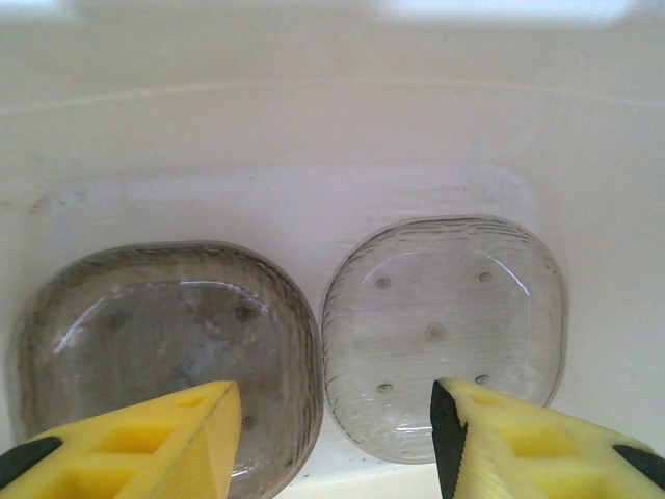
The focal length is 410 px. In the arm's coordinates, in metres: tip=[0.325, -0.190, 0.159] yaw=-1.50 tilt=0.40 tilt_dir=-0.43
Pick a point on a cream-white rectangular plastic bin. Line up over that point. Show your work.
Cream-white rectangular plastic bin: pixel (285, 129)
Where the gripper would land: (289, 296)
Offset right in the image: about 0.002 m
Offset up in the image: about 0.088 m
Image right, in the arm's axes = (cos(yaw), sin(yaw)) = (cos(-1.50), sin(-1.50)) = (0.071, -0.997)
Image up, in the arm's axes = (-sin(yaw), cos(yaw)) = (0.997, 0.071)
Move = offset right * image right + offset up * image up = 0.002 * (0.071, -0.997) + 0.088 * (0.997, 0.071) = (0.088, 0.004) m
Goal = tip + move = (0.325, -0.190) + (0.088, 0.004) = (0.413, -0.186) m
Length of the move = sqrt(0.088^2 + 0.004^2) = 0.088 m
Lined up before moving (within 0.02 m)? 0.088 >= 0.02, so no
